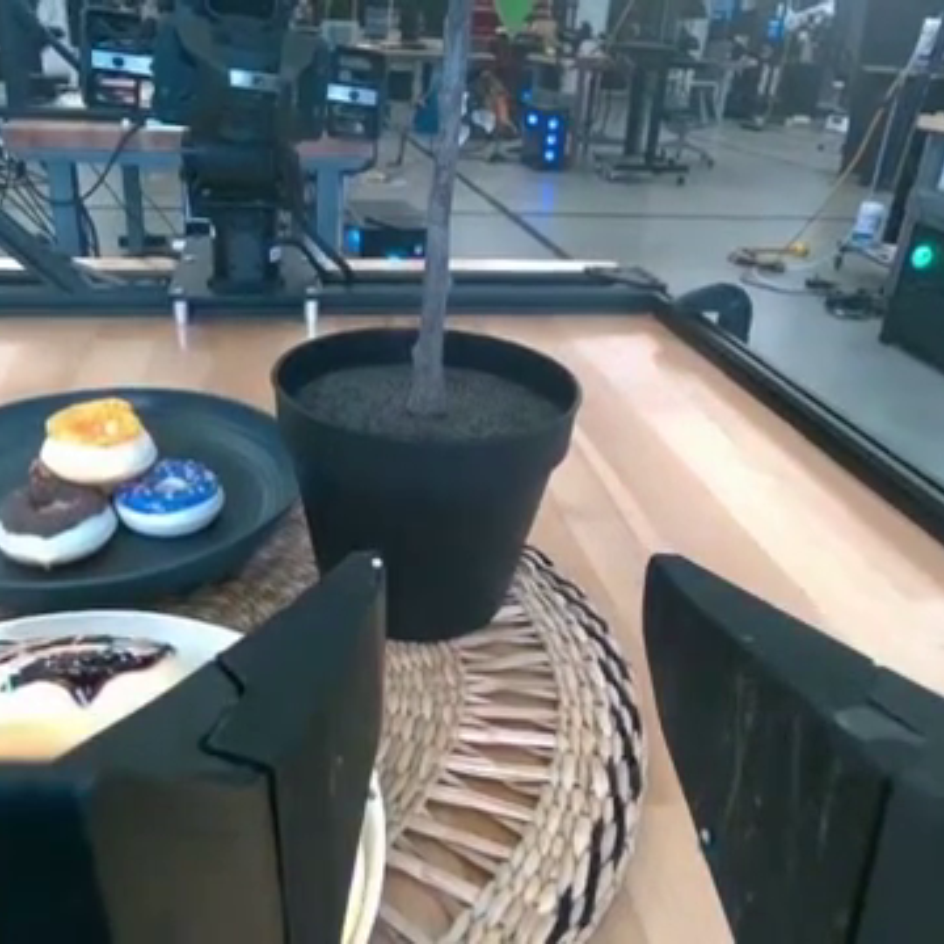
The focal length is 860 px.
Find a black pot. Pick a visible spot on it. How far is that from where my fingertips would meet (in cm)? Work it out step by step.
Where the fingertips would meet: pixel (509, 614), depth ≈ 10.9 cm
Black pot: pixel (428, 473), depth ≈ 29.7 cm
Ahead = object depth - fingertip depth = 29.7 - 10.9 = 18.8 cm
Right of the fingertips ≈ -1.0 cm
Down from the fingertips ≈ -1.7 cm
Total distance = √(ahead² + right² + down²) = √(18.8² + (-1.0)² + (-1.7)²) = 18.9 cm
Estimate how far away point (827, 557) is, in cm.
42.6
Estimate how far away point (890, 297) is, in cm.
353.5
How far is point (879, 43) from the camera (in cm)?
417.8
